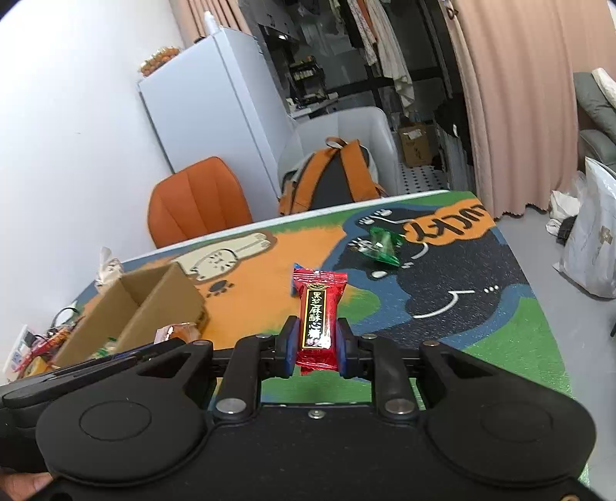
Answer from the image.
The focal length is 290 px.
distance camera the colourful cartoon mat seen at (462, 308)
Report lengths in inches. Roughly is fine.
11 inches
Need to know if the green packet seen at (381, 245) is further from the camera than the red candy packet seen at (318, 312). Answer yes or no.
Yes
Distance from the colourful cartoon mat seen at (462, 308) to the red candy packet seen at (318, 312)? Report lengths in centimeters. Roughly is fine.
20 centimeters
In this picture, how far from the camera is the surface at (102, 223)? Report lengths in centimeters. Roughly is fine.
91 centimeters
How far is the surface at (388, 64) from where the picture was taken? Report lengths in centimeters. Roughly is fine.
202 centimeters
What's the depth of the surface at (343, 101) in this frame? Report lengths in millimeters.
2924 millimeters
